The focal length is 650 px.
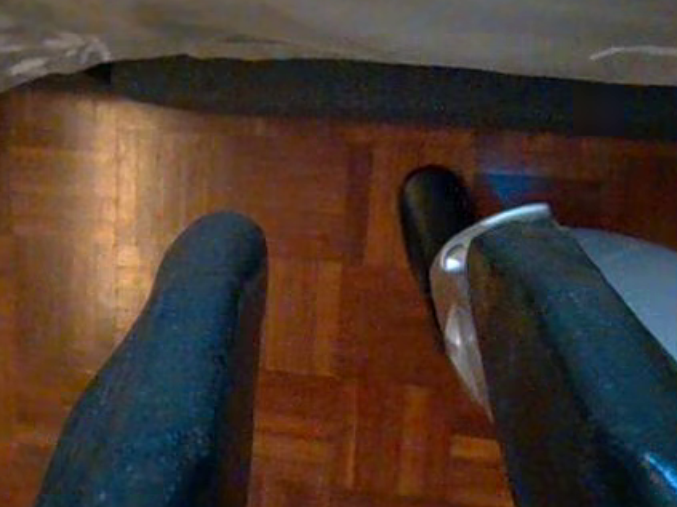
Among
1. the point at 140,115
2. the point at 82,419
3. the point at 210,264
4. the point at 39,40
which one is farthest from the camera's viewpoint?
the point at 140,115

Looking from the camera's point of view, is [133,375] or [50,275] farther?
[50,275]

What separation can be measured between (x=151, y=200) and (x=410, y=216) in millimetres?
281

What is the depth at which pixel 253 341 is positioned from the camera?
9.1 cm

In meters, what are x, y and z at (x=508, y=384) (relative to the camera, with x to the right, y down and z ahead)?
(0.023, 0.018, 0.089)

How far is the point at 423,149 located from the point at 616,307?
590mm

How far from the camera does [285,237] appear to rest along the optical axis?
683mm

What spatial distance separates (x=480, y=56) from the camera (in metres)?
0.268

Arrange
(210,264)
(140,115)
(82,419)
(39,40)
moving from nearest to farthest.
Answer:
1. (82,419)
2. (210,264)
3. (39,40)
4. (140,115)

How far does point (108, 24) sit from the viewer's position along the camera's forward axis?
27.1cm

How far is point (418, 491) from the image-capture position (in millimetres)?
733

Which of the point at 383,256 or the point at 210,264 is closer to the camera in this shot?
the point at 210,264

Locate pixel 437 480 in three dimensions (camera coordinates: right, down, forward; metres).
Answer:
(0.108, 0.248, 0.728)

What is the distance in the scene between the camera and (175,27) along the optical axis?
0.269 m

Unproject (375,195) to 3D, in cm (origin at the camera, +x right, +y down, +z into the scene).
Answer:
(3.7, -6.0, 66.7)

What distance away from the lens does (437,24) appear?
0.788ft

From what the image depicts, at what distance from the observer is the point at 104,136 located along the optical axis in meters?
0.683

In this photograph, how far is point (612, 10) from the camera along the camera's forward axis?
0.745 feet

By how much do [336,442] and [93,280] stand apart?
0.324m

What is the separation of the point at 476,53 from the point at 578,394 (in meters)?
0.223

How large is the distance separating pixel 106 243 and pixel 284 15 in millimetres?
527

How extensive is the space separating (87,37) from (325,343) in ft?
1.528
